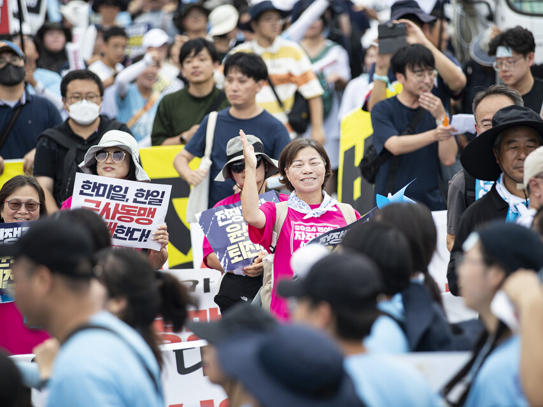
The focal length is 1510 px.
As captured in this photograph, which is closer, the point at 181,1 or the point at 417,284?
the point at 417,284

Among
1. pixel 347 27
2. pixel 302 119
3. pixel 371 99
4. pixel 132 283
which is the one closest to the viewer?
pixel 132 283

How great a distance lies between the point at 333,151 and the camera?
1828 cm

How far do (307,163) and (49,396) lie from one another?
5135 mm

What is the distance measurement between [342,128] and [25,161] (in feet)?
12.1

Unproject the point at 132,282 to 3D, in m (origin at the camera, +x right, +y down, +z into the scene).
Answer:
(-0.56, 0.32, 6.11)

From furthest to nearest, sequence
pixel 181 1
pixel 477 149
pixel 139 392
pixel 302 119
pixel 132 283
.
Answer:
pixel 181 1
pixel 302 119
pixel 477 149
pixel 132 283
pixel 139 392

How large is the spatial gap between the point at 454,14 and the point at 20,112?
8.95 meters

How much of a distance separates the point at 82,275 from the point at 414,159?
24.6 feet

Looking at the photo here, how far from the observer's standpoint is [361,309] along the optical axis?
4.96 meters

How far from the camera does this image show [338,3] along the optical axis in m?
21.8

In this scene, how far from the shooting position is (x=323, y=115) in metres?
18.1

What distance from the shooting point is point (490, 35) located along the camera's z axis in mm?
16854

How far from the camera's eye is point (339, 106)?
63.3ft

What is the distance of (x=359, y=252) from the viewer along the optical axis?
5946 mm

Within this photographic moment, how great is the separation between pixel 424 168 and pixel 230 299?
2794 millimetres

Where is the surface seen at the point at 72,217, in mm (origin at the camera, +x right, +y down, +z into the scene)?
(-920, 66, 6981)

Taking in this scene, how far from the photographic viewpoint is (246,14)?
21801 millimetres

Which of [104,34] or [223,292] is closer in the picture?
[223,292]

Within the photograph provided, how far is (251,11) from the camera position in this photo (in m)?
17.8

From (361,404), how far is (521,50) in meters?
9.50

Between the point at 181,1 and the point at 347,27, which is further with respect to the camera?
the point at 181,1

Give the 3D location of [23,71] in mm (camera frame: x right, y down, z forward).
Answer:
(-2444, -1300, 14890)
